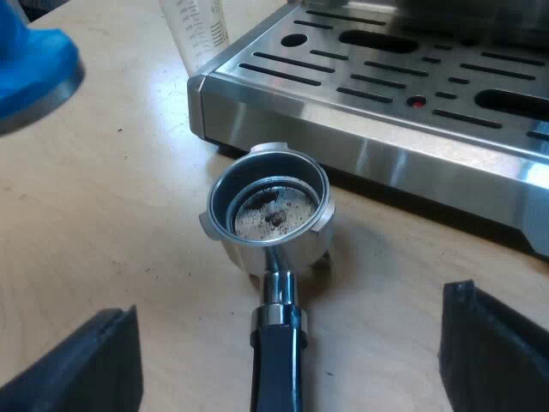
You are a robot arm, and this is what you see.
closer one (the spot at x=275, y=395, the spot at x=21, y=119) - The spot at x=21, y=119
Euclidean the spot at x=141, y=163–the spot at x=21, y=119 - 23.1 centimeters
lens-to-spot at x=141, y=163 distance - 39.4 centimeters
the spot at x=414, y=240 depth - 29.6 centimeters
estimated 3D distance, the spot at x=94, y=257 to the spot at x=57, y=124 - 17.9 centimeters
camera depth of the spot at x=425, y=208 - 31.2 centimeters
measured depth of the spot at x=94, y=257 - 33.3 centimeters
